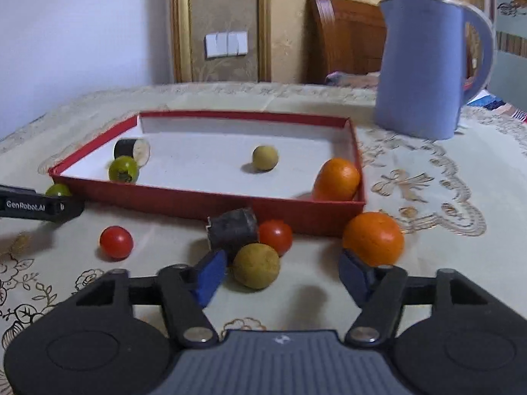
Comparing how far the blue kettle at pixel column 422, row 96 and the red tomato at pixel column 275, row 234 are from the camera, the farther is the blue kettle.
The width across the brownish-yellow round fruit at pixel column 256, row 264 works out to 0.029 m.
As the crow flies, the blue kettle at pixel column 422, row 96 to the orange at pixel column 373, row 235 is 0.312 m.
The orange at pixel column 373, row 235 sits 0.172 m from the camera.
